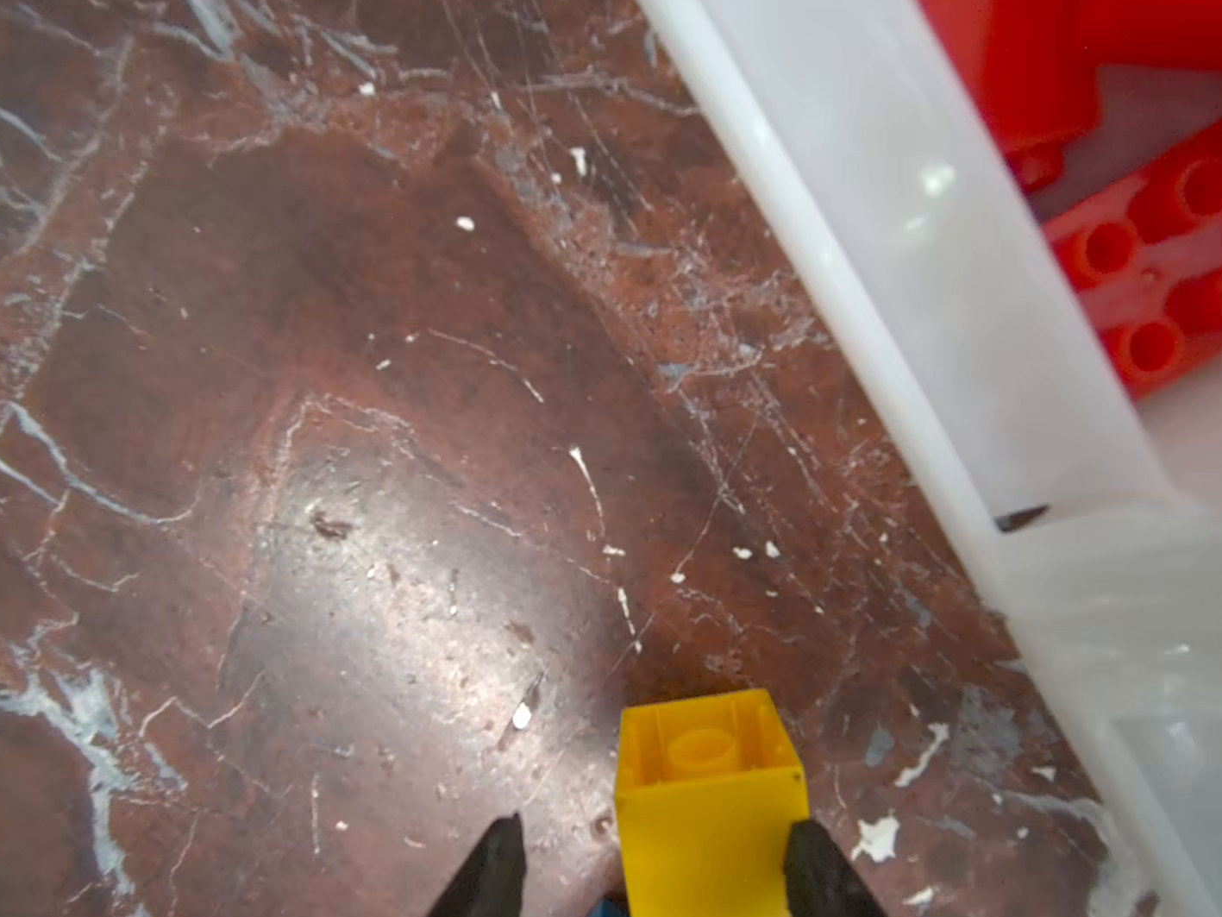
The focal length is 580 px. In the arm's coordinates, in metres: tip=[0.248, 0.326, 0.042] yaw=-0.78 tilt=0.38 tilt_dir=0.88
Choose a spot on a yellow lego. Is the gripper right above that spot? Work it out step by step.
Yellow lego: pixel (705, 869)
Where the gripper would land: (653, 835)
Error right in the image ≈ 0.009 m
Error up in the image ≈ -0.005 m
Image right, in the arm's axes = (cos(yaw), sin(yaw)) = (cos(-0.78), sin(-0.78)) = (0.711, -0.703)
Image up, in the arm's axes = (-sin(yaw), cos(yaw)) = (0.703, 0.711)
Move = error right × image right + error up × image up = 0.009 × (0.711, -0.703) + (-0.005) × (0.703, 0.711) = (0.003, -0.010) m
Goal = tip + move = (0.248, 0.326) + (0.003, -0.010) = (0.251, 0.316) m
Length of the move = √(0.003² + (-0.010)²) = 0.010 m
Lined up (within 0.02 m)? 0.010 < 0.02, so yes
